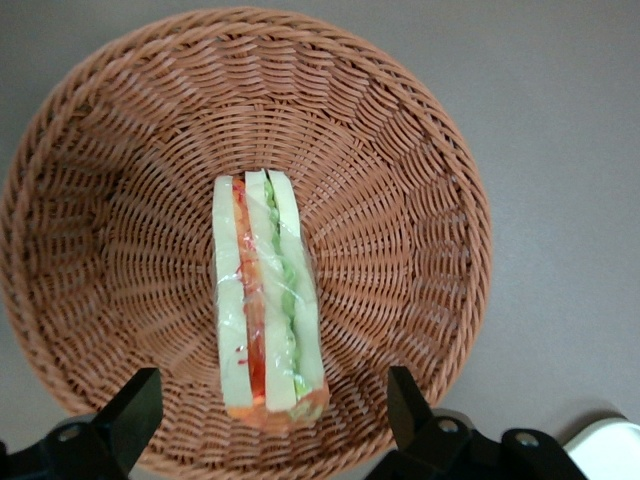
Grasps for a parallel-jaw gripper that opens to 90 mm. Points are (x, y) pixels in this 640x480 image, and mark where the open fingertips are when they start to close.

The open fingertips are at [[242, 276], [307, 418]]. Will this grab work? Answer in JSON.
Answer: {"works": false, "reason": "slips"}

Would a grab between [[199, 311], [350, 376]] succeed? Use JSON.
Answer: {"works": true}

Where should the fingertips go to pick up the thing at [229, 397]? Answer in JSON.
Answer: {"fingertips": [[185, 352], [360, 303]]}

